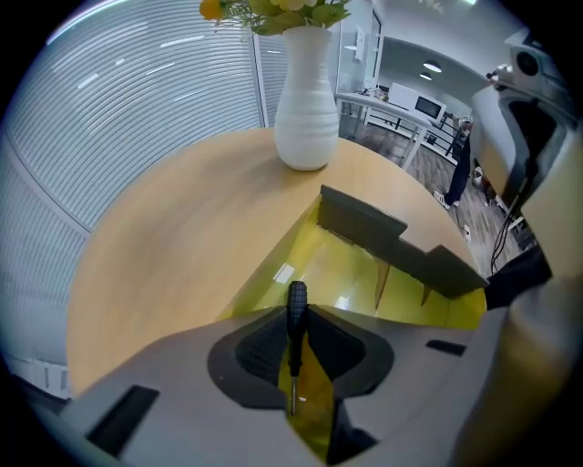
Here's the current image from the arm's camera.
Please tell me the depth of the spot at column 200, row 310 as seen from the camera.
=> I'd estimate 11.7 cm.
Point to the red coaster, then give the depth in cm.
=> I don't see any red coaster in this image.
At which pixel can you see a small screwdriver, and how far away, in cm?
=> column 296, row 315, 11.1 cm
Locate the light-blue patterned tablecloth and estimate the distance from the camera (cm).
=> I don't see any light-blue patterned tablecloth in this image.
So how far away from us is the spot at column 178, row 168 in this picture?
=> Approximately 29.1 cm.
